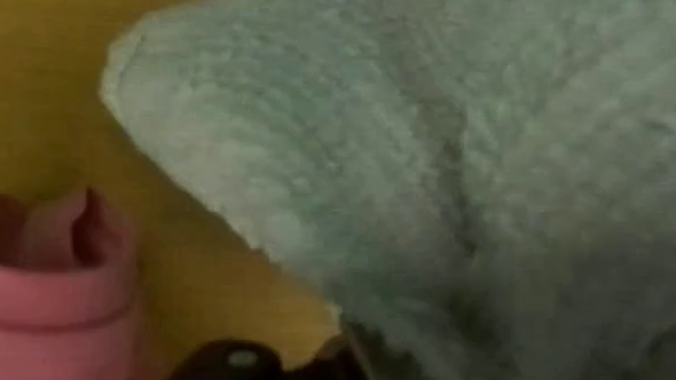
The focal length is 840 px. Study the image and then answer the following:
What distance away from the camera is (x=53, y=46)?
20.8 cm

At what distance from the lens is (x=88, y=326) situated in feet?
0.543

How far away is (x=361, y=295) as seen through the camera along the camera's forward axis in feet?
0.371

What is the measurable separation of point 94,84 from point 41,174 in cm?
2.8

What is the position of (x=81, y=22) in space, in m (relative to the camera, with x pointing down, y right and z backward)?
(-0.042, -0.064, -0.207)

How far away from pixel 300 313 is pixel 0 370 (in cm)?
8.8

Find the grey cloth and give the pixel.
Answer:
(525, 145)

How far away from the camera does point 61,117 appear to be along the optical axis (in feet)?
0.696

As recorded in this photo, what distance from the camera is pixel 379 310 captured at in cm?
11.3

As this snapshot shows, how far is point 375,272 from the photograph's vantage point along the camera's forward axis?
0.373 feet

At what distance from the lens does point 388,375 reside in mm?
110

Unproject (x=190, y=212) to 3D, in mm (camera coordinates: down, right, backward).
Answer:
(6, -39, -221)

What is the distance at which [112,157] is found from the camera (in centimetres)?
21.6
